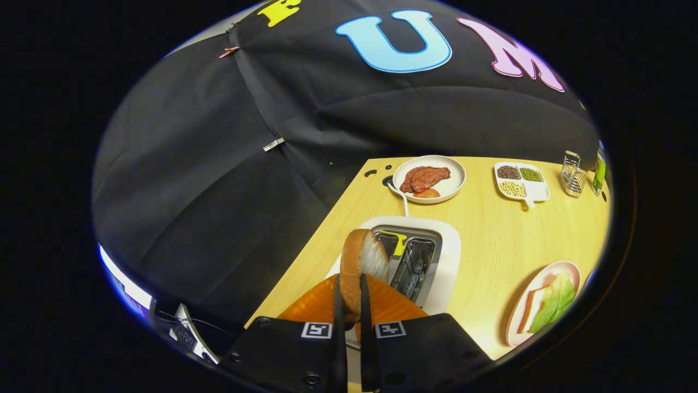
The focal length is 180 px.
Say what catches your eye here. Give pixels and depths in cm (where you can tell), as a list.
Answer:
- plate (521,305)
- leafy greens (556,300)
- toaster (436,267): 13.0 cm
- small wire rack (571,173)

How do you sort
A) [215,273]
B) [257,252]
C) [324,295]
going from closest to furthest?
[324,295]
[215,273]
[257,252]

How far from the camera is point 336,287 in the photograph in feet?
0.369

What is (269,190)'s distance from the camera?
0.734 m

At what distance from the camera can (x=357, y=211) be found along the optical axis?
1.667 feet

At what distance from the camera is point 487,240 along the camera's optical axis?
272 millimetres

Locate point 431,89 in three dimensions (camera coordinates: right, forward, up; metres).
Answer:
(0.238, 0.406, 0.404)

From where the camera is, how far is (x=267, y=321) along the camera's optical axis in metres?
0.061

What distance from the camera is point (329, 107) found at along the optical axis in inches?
24.26

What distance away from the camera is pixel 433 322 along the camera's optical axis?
6.1 cm

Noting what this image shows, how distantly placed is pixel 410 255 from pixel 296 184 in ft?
2.588

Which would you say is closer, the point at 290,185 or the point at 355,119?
the point at 355,119

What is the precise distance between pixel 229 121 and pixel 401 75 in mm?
683

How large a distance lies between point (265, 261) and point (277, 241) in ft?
0.408

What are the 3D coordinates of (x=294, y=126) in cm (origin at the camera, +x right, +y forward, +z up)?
(-27.1, 71.0, 39.8)

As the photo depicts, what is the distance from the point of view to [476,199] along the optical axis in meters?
0.360

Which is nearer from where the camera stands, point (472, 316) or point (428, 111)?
point (472, 316)

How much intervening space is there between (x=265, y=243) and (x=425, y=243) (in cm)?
75.8
